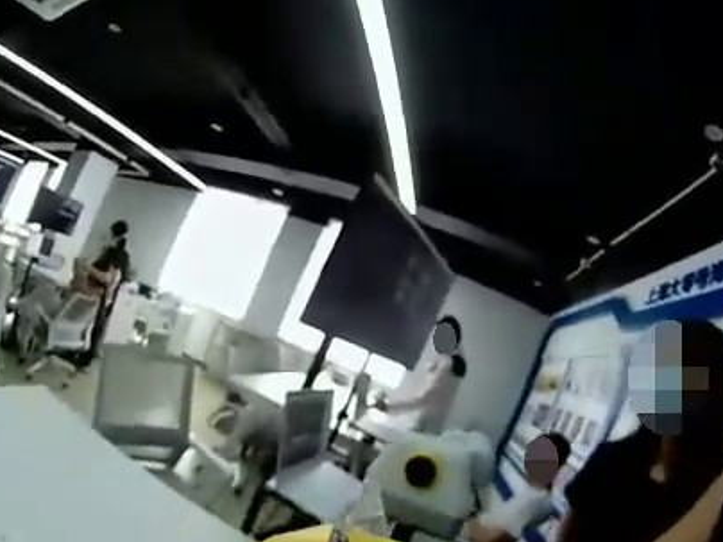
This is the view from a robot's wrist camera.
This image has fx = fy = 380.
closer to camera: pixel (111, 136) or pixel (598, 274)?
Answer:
pixel (598, 274)
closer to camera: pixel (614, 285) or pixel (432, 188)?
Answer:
pixel (614, 285)
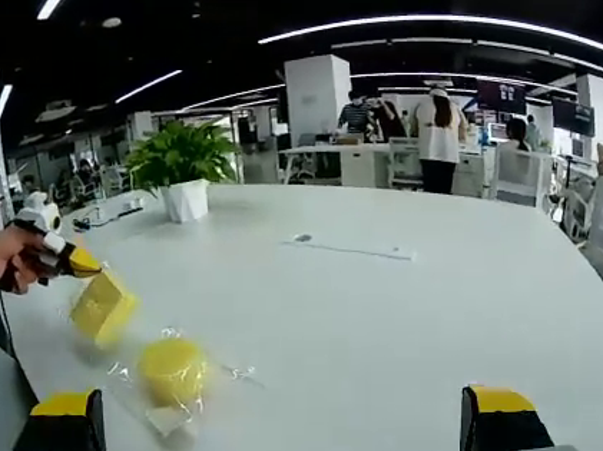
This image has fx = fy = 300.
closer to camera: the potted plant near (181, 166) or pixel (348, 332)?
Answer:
pixel (348, 332)
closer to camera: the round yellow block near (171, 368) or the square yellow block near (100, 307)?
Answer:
round yellow block
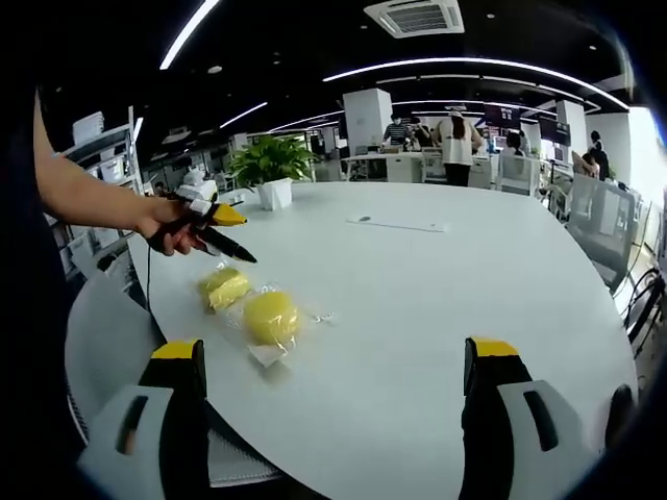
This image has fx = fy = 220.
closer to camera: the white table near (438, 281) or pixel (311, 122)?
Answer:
white table near (438, 281)
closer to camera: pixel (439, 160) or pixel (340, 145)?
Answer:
pixel (439, 160)
